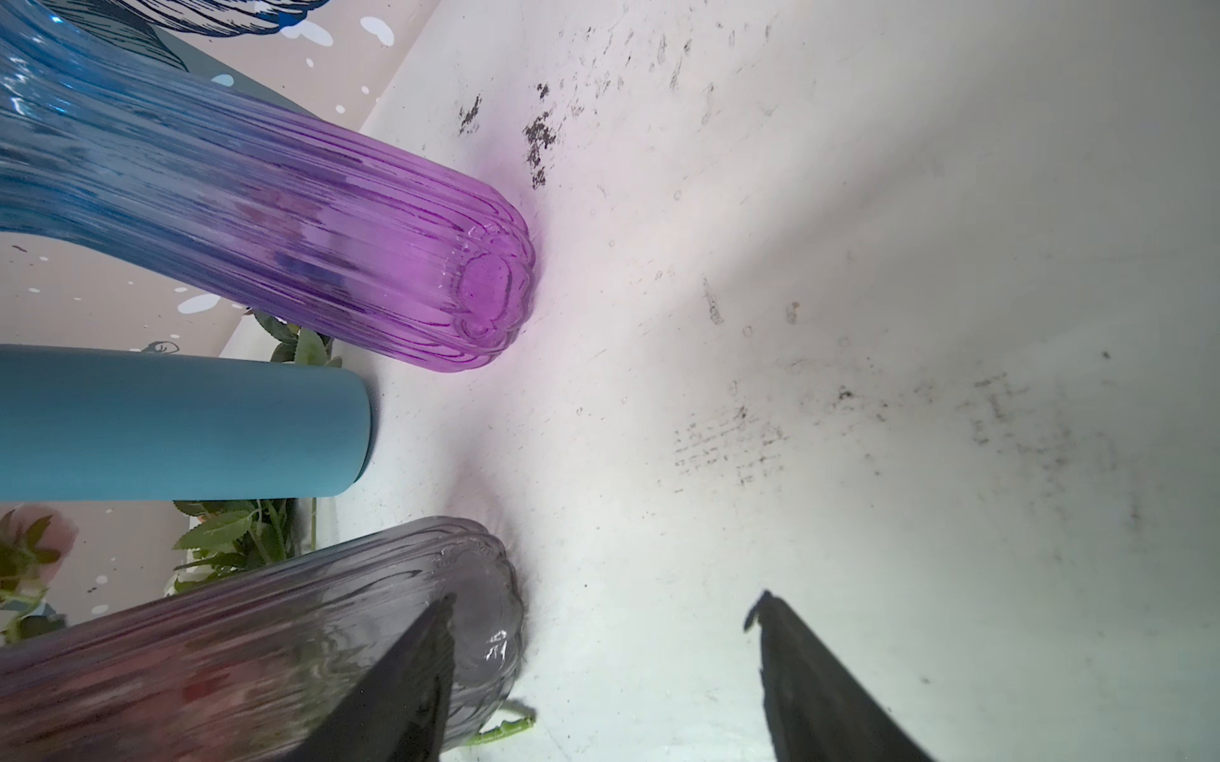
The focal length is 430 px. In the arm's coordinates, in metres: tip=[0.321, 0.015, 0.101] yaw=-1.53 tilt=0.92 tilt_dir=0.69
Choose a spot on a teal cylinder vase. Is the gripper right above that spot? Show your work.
Teal cylinder vase: at (116, 424)
Spot straight below the gripper: (748, 558)
Offset right in the image ≈ -0.296 m
Offset up in the image ≈ 0.057 m
Image right, in the arm's axes = (cos(yaw), sin(yaw)) = (cos(-1.53), sin(-1.53)) = (0.041, -0.999)
Image up, in the arm's axes = (-sin(yaw), cos(yaw)) = (0.999, 0.041)
Move = offset right · image right + offset up · image up = -0.296 · (0.041, -0.999) + 0.057 · (0.999, 0.041) = (0.045, 0.298) m
New position = tip + move = (0.321, 0.015) + (0.045, 0.298) = (0.366, 0.313) m
Distance to move = √(0.045² + 0.298²) = 0.301 m
Lined up (within 0.02 m)? 0.301 ≥ 0.02, so no
